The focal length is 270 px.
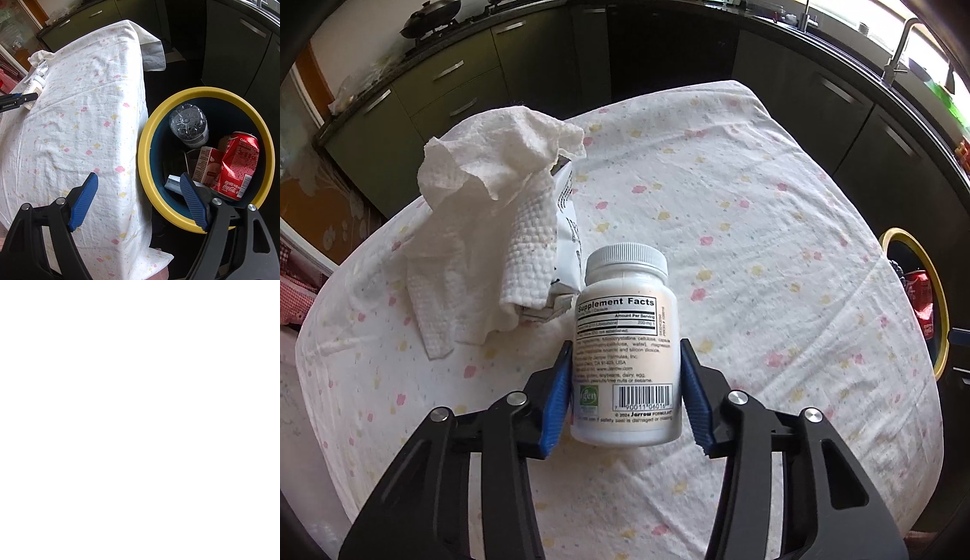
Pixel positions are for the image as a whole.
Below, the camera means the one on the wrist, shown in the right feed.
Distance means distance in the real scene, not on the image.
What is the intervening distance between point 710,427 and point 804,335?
10.8cm

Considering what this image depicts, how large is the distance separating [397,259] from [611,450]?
0.640ft

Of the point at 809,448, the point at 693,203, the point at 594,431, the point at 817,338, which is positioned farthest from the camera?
the point at 693,203

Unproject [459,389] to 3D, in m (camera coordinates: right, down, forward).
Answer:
(-0.097, 0.062, 0.126)

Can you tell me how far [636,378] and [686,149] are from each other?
0.609 ft

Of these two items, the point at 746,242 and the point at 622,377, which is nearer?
the point at 622,377

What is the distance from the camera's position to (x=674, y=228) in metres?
0.164

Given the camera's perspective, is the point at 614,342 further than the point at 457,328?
No

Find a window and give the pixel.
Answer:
(884, 26)

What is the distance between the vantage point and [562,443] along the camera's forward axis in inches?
4.57

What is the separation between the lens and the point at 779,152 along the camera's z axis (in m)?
0.199

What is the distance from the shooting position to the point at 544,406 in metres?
0.075

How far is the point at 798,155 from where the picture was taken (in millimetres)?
199

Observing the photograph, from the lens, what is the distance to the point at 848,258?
0.503 feet

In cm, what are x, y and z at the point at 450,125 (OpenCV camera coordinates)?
(-78.5, -72.3, 86.0)

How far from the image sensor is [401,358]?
132 millimetres

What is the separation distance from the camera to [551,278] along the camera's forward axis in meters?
0.105

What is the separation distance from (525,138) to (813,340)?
20.2 cm
